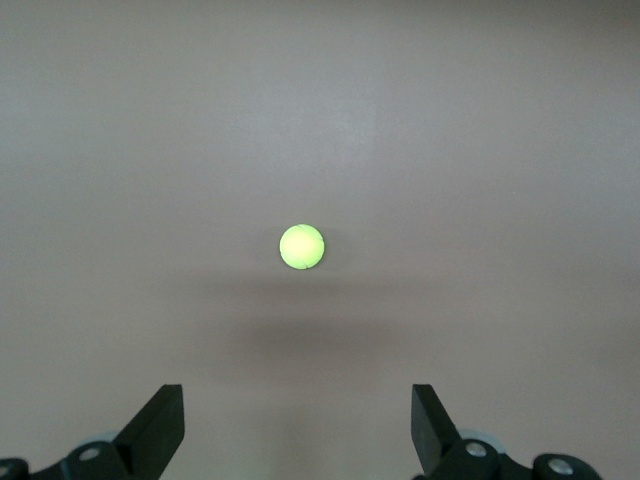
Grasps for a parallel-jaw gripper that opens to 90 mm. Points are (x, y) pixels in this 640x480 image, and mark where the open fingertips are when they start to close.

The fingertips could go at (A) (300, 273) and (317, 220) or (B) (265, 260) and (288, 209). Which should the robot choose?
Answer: A

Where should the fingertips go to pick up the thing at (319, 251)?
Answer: [[276, 235], [328, 255]]

